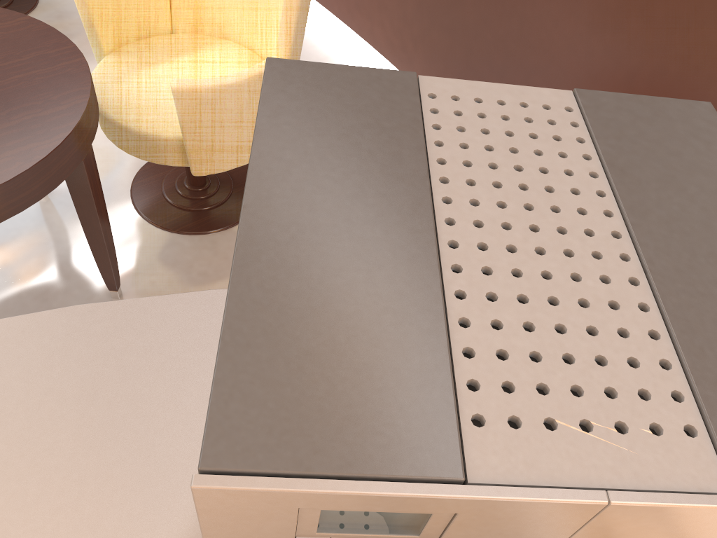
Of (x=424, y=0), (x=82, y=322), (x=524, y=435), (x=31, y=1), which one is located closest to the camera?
(x=524, y=435)

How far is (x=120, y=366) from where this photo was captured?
591 mm

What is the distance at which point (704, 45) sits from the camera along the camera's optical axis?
1537mm

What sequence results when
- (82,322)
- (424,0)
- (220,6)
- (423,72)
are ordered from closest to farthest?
(82,322) → (220,6) → (424,0) → (423,72)

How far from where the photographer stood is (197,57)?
6.76 feet

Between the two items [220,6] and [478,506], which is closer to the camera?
[478,506]

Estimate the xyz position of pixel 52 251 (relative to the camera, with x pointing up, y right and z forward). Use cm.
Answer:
(6, -101, 205)

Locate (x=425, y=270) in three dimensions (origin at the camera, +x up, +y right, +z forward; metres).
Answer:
(0.00, 0.03, 0.26)

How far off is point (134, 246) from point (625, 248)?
203 centimetres

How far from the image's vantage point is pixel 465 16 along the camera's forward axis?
7.68ft

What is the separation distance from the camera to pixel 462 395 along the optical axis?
225 mm

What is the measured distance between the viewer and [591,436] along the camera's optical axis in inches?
8.7

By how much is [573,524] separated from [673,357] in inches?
3.1

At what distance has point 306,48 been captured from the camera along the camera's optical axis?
9.97ft

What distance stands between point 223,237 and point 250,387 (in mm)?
2021

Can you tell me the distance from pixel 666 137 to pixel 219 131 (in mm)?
1544

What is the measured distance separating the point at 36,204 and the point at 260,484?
229 cm

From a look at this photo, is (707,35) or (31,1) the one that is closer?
(707,35)

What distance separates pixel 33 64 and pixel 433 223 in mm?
1635

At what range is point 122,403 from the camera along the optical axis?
1.86 feet

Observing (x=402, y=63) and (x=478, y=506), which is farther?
(x=402, y=63)

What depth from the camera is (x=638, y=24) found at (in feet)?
5.59

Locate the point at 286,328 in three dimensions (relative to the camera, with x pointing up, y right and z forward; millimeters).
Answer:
(-22, -27, 232)
